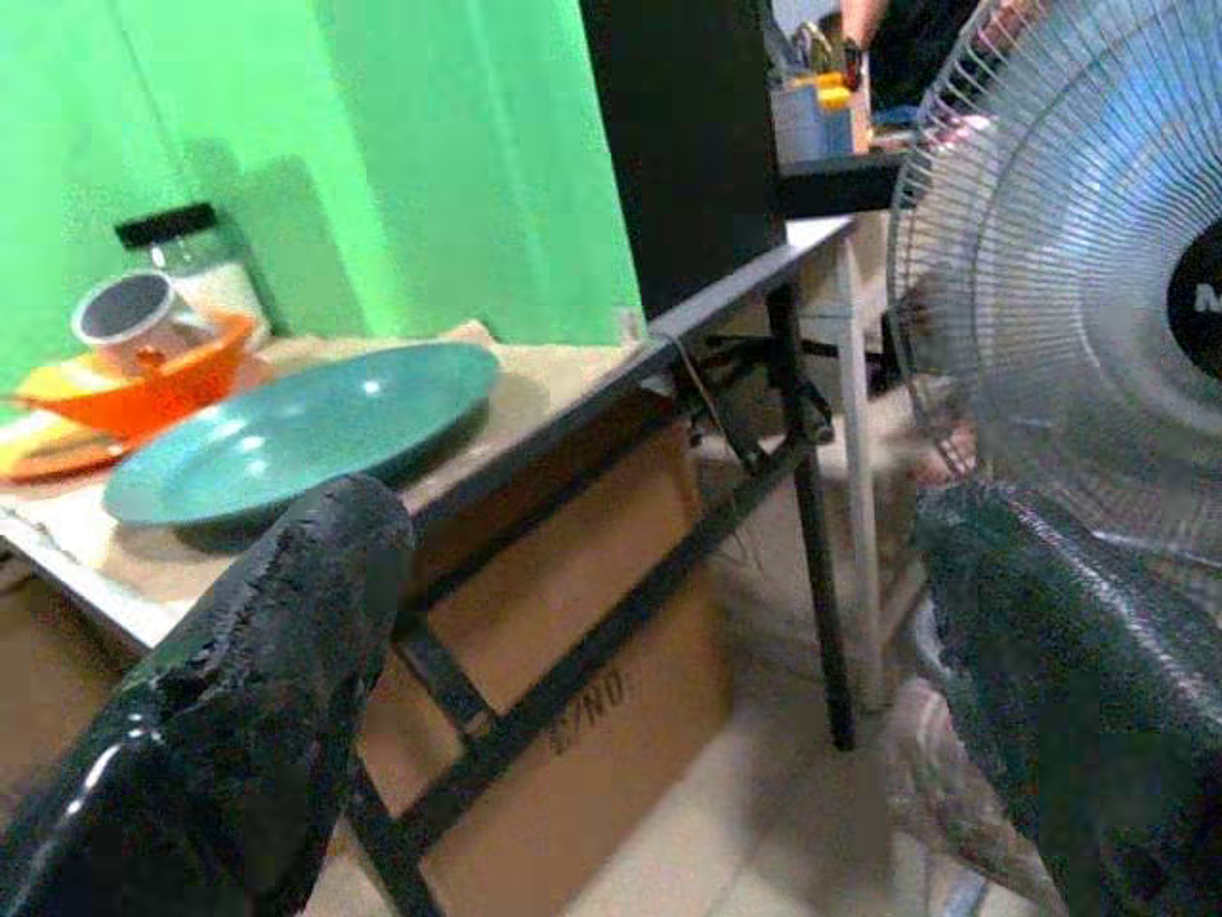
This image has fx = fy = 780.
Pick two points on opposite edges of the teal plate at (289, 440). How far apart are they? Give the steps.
Actual span ≈ 23.0 cm
Endpoints: (103, 497), (494, 379)
Span in the image = √((494 − 103)² + (497 − 379)²) = 408 px
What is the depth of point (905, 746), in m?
0.554
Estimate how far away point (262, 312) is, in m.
0.842
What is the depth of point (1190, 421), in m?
0.399
